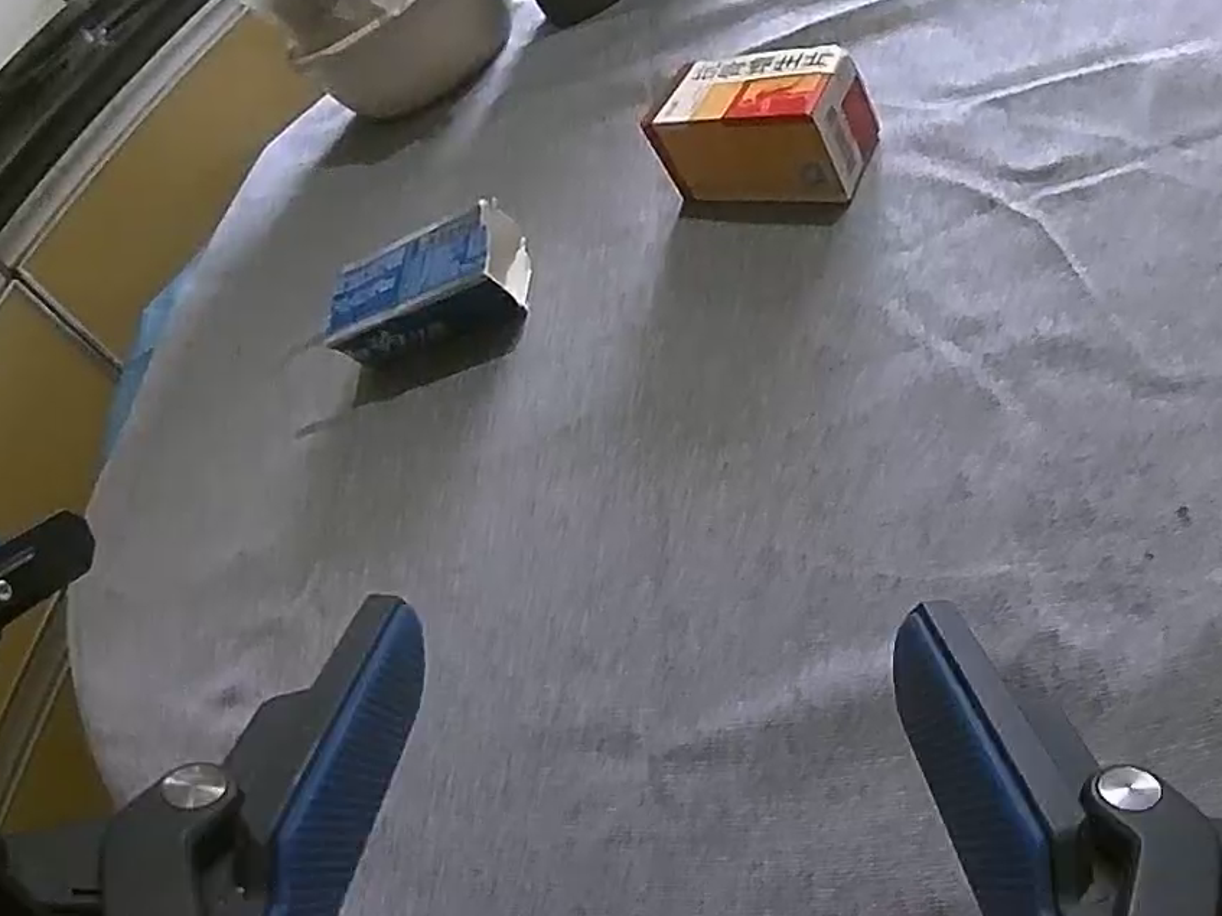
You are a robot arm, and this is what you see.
**Question:** I need the blue carton at (453, 279) at the red-and-orange box at (749, 129). Do I move it left or right in the picture?
**Answer:** right

**Question:** To be placed on the blue carton at (453, 279), does the red-and-orange box at (749, 129) have to go down or up in the frame?
**Answer:** down

